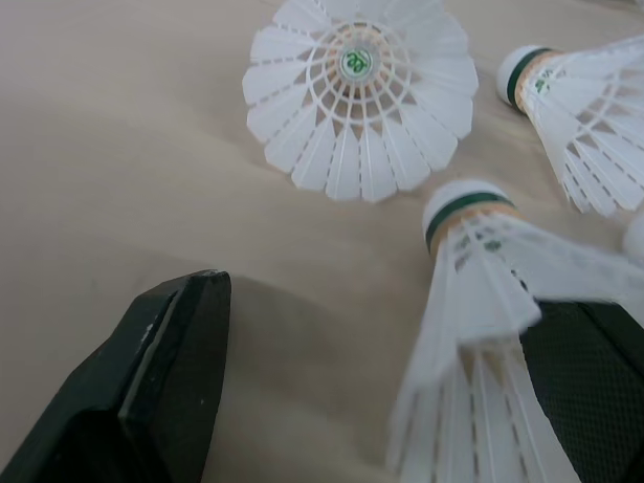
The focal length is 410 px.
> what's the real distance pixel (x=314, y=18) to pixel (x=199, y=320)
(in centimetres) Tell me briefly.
Best guess: 10.6 cm.
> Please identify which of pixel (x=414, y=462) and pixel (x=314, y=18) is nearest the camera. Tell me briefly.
Pixel (x=414, y=462), I think.
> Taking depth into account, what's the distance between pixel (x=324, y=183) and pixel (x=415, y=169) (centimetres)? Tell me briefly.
The distance is about 2.9 cm.
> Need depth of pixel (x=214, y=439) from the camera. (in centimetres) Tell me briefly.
That's 8.2 cm.
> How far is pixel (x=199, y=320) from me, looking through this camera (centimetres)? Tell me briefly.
Depth: 7.5 cm.
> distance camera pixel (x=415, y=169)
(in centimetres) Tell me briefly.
Roughly 12.7 cm from the viewpoint.
